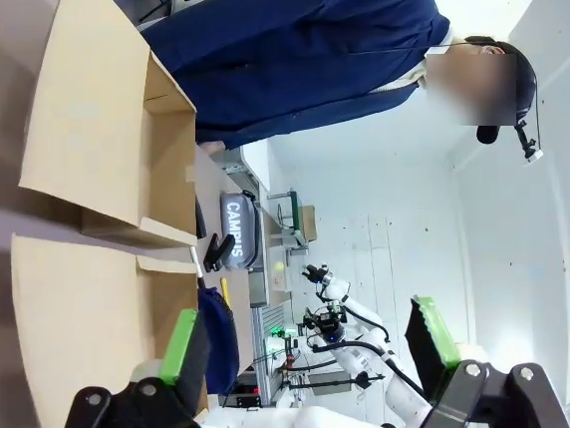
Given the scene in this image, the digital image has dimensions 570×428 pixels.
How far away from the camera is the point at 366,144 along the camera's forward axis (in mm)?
3577

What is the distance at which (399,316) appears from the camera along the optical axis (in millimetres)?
3367

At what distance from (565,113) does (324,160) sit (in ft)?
8.260

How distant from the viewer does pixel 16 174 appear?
287 mm

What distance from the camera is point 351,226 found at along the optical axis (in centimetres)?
368.0

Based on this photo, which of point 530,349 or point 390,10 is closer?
point 390,10

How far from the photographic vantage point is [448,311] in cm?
329.6

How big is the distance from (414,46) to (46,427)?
0.873 metres

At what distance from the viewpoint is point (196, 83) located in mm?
777

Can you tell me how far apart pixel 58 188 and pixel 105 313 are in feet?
0.376

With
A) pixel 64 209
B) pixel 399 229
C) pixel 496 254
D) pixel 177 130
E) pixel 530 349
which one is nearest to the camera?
pixel 64 209

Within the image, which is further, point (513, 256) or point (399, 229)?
point (399, 229)

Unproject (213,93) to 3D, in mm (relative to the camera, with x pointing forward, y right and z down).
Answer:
(789, -164, -277)

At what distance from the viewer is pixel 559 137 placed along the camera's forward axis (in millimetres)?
1815

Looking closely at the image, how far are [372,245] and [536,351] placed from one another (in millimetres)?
1935

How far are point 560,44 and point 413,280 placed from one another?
256.6 centimetres

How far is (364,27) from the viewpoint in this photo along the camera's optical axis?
683mm

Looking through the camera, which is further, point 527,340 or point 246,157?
point 527,340

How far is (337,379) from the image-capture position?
2.536 meters

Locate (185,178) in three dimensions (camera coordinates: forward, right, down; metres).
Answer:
(0.579, -0.164, -0.059)

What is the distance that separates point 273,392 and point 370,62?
1908mm

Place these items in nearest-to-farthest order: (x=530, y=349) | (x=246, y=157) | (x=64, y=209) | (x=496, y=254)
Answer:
(x=64, y=209)
(x=246, y=157)
(x=530, y=349)
(x=496, y=254)

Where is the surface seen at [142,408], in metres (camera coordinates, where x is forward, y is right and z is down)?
(0.083, -0.039, 0.053)
